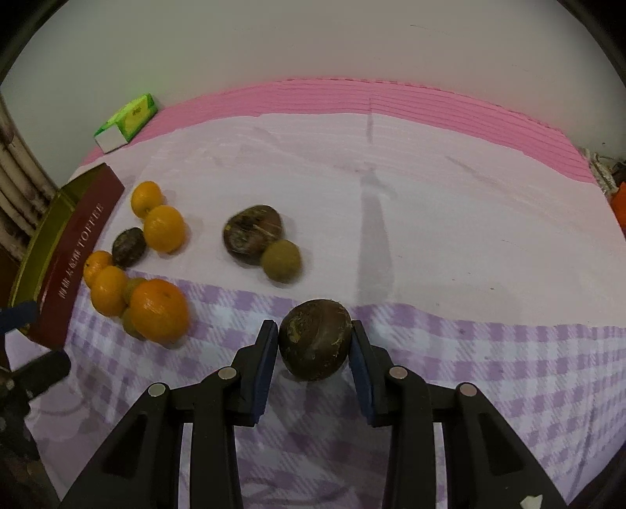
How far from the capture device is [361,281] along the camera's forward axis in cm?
14.8

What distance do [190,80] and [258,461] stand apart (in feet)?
1.902

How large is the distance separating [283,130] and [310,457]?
29.9cm

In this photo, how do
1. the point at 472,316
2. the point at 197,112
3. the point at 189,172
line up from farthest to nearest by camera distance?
the point at 197,112 → the point at 189,172 → the point at 472,316

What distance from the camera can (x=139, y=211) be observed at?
184 millimetres

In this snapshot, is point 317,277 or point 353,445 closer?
point 353,445

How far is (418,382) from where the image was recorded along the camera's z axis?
0.069 meters

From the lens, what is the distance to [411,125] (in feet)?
0.768

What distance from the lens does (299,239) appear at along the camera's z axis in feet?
0.553

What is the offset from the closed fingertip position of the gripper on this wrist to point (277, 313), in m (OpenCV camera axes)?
(-0.021, -0.008, 0.015)

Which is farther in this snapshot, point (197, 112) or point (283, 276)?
point (197, 112)

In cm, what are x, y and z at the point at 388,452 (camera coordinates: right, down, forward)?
(4.2, 10.1, 9.7)

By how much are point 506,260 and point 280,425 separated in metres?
0.197

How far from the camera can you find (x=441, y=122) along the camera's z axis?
0.782 feet

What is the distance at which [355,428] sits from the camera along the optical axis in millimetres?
107

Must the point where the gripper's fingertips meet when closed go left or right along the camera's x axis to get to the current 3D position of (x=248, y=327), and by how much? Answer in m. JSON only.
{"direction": "left", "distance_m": 0.040}

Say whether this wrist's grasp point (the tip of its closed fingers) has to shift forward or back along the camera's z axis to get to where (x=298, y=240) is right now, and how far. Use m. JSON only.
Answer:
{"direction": "forward", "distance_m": 0.039}

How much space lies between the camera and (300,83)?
319 mm

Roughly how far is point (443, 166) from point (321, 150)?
12.2 cm

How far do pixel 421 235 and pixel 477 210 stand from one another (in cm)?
7.0

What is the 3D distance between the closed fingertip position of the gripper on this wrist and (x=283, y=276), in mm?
38

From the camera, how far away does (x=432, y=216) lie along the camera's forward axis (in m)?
0.168

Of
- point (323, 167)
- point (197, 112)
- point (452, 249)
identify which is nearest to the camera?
point (452, 249)

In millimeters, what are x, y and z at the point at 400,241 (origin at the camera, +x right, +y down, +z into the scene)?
(62, -17, 159)

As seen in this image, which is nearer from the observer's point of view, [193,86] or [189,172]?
[189,172]

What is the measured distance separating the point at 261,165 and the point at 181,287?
0.134 meters

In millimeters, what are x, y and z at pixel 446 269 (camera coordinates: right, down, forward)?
(92, 2, 146)
